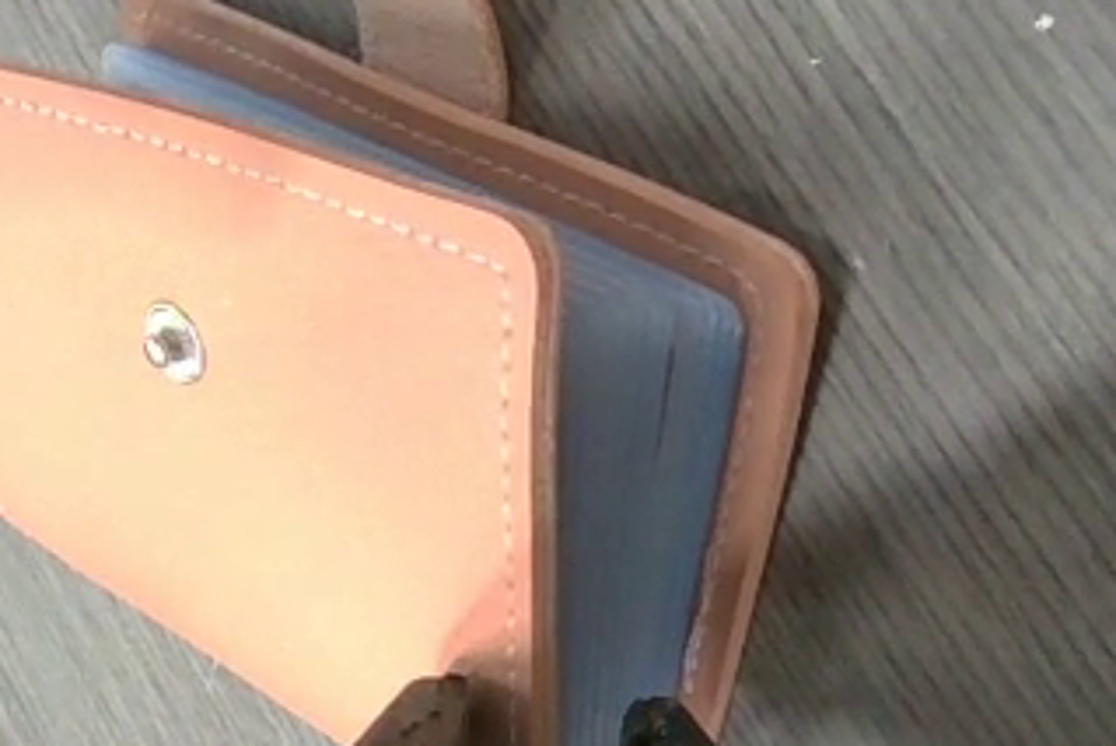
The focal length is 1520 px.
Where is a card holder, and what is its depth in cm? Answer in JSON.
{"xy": [365, 369], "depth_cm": 13.4}
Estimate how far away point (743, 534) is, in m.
0.15
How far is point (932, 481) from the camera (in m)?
0.14
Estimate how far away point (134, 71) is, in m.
0.18
